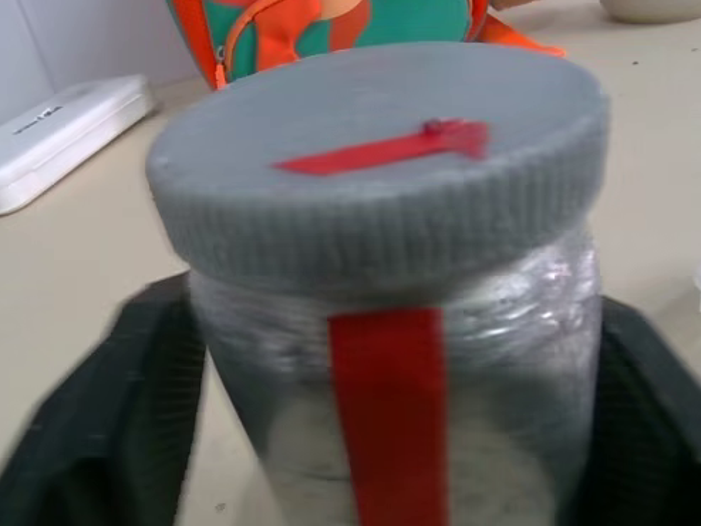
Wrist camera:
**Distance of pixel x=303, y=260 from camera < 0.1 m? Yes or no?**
Yes

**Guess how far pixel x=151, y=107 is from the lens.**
About 455 mm

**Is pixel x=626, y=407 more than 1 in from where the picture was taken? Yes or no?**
Yes

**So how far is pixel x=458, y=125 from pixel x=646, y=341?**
About 36 mm

